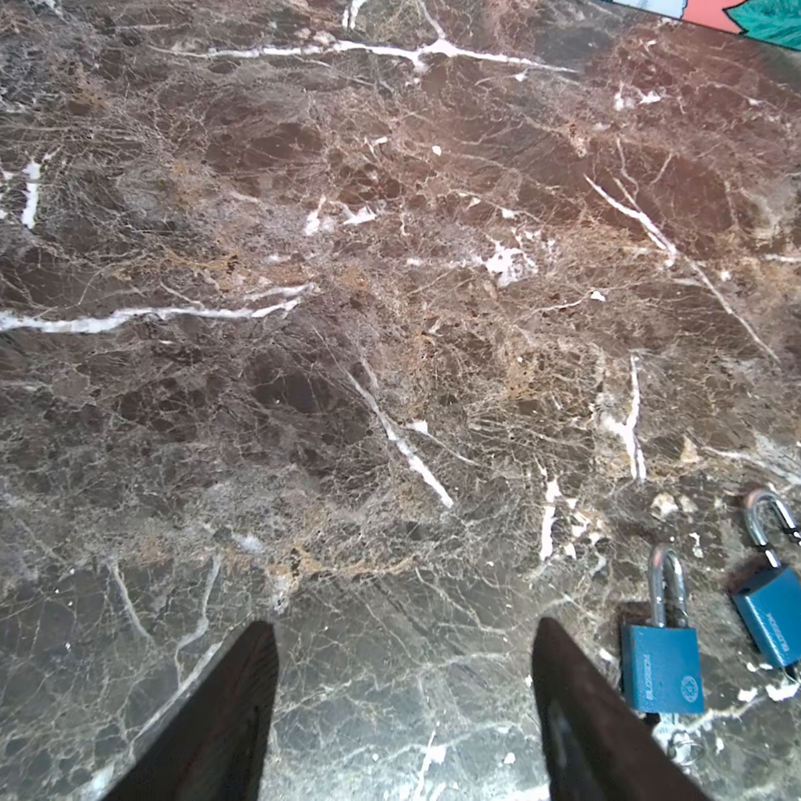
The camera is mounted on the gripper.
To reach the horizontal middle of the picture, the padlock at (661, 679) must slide left.
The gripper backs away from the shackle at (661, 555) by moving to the left.
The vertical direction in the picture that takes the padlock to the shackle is up.
